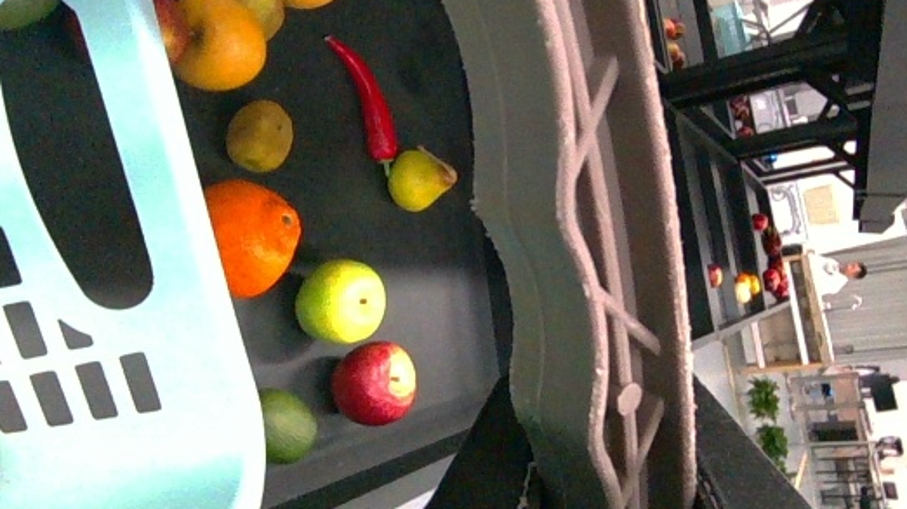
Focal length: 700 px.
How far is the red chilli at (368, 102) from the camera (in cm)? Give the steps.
Real size ≈ 13.4 cm
Endpoints: (346, 46), (390, 159)
Size in pixels = √((390 − 346)² + (159 − 46)²) = 121 px
Depth = focal length × real size ÷ size in pixels = 700 × 13.4 ÷ 121 = 77.5 cm
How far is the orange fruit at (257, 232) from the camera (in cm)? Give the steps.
Real size ≈ 8.5 cm
Endpoints: (244, 181), (272, 285)
Size in pixels = √((272 − 244)² + (285 − 181)²) = 108 px
Depth = focal length × real size ÷ size in pixels = 700 × 8.5 ÷ 108 = 55.1 cm
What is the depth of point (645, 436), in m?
0.069
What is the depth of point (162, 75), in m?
0.213
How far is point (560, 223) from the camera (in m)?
0.063
